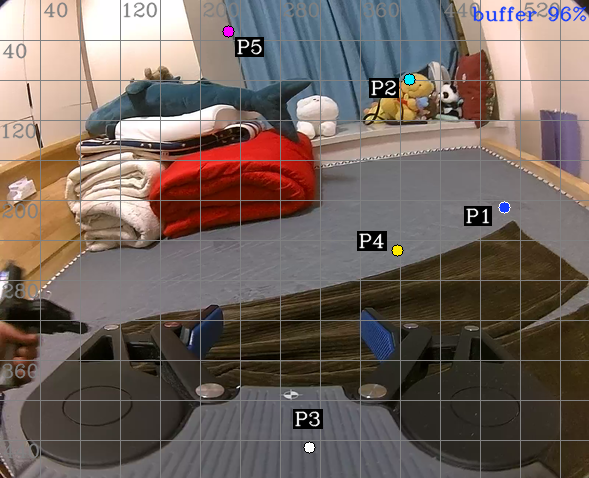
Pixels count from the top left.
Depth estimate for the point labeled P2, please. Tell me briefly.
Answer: 48.9 inches.
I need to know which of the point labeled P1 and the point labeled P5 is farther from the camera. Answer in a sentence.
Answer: I'd go with the point labeled P5.
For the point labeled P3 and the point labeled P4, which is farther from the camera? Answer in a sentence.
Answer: It would be the point labeled P4.
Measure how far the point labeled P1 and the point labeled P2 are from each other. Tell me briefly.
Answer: 41.2 inches or so.
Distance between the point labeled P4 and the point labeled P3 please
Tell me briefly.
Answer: ~23.2 inches
